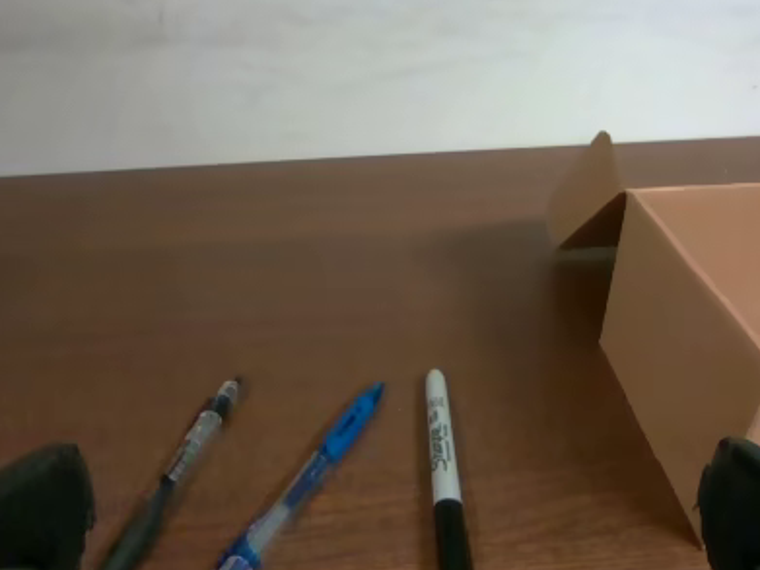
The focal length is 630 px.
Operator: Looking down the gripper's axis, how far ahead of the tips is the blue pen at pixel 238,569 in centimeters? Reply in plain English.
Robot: The approach-axis offset between the TCP and the blue pen at pixel 238,569 is 10 cm.
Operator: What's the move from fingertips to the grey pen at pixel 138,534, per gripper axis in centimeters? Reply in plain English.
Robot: To land the fingertips on the grey pen at pixel 138,534, translate the gripper 11 cm to the left, 15 cm down and 11 cm forward.
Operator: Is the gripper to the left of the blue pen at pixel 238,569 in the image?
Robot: nope
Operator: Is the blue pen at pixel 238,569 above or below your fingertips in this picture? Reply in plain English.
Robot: The blue pen at pixel 238,569 appears below the fingertips in the picture.
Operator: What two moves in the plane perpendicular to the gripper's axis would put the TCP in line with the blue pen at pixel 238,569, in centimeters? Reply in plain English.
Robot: To center the blue pen at pixel 238,569 on the tool axis, the gripper moves 6 cm to the left and 15 cm down.
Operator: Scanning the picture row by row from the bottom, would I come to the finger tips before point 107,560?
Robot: Nope.
